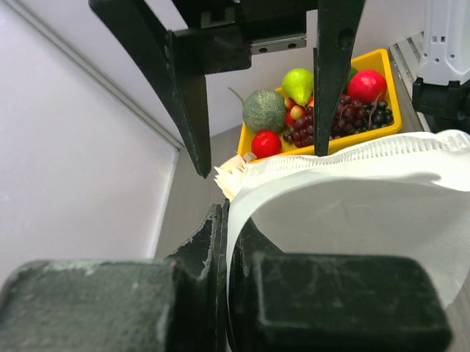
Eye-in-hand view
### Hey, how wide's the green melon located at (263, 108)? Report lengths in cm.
10.9 cm.

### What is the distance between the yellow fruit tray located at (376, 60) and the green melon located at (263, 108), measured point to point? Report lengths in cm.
27.8 cm.

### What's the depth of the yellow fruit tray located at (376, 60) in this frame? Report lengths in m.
0.654 m.

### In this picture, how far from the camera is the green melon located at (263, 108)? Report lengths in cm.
70.2 cm.

